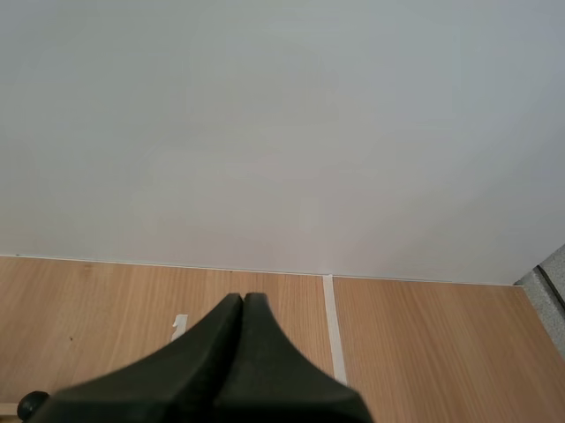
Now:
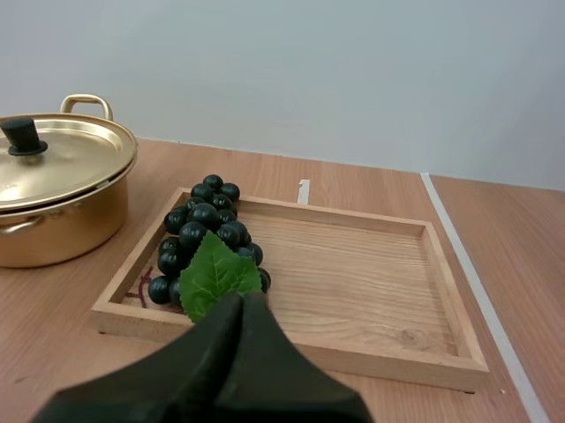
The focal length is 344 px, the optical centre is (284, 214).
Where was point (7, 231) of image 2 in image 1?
out of view
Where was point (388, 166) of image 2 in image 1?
[287, 269]
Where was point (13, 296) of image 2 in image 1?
out of view
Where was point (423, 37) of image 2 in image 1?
[313, 165]
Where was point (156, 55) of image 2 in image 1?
out of view
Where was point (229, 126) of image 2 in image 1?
[80, 241]
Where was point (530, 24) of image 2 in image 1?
[441, 157]
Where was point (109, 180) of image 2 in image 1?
out of view
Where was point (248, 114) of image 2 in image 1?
[102, 231]
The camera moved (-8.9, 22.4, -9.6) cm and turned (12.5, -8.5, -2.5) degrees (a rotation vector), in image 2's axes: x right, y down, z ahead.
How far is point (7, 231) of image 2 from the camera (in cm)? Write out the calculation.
In image 1: out of view, so can't triangulate
Depth ~ 23.7 cm
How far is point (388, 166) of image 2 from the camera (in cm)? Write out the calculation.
In image 1: (287, 269)
Lens distortion: small
With the camera's turn undone = (287, 269) rotated by (-12.5, 8.5, 2.5) degrees = (336, 353)
Parallax in y = 353 - 166 = 187 px
Pixels from centre = 353 - 214 = 139 px
Depth = (focal length * move down - pixels from centre * move ahead) / parallax = (344 * 22.4 - 139 * (-9.6)) / 187 = (7705.6 - (-1334.4)) / 187 = 9040 / 187 = 48.3 cm
